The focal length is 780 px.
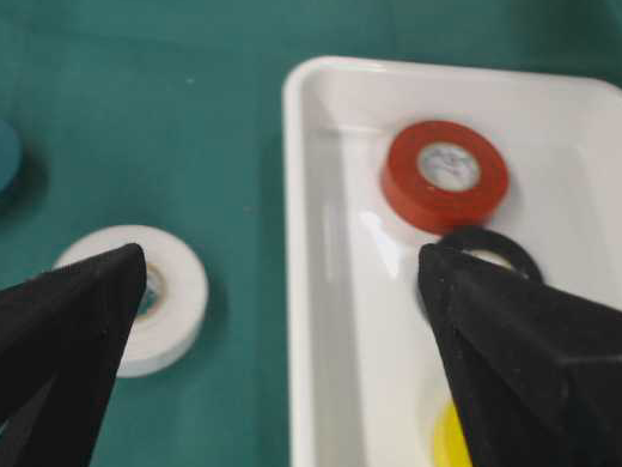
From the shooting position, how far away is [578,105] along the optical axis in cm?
48.7

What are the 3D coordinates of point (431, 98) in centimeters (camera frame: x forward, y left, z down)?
(47.3, -7.3, -8.2)

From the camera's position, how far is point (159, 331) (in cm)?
36.8

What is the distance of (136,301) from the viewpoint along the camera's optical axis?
0.502 feet

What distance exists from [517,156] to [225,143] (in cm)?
18.4

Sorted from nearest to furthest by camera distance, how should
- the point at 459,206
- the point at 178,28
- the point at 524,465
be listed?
1. the point at 524,465
2. the point at 459,206
3. the point at 178,28

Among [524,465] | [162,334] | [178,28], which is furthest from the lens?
[178,28]

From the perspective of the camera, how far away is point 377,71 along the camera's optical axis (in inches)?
17.99

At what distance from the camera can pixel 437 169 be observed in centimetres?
46.8

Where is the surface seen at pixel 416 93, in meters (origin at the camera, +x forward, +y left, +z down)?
(0.470, -0.064, -0.084)

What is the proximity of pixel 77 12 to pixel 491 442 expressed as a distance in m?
0.453

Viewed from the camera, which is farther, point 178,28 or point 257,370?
point 178,28

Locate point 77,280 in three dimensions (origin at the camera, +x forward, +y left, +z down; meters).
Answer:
(0.124, 0.037, 0.008)

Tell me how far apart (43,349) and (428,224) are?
1.139 feet

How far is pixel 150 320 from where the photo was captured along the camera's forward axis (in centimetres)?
37.0

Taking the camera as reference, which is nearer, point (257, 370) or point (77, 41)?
point (257, 370)

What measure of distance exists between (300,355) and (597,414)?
269 millimetres

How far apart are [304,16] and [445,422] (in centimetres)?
29.8

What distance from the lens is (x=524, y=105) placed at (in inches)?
19.06

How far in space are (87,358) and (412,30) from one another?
17.90 inches

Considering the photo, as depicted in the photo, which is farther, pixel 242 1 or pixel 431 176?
pixel 242 1

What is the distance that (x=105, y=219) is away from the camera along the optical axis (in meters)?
0.417

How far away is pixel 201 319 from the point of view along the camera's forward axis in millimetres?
379
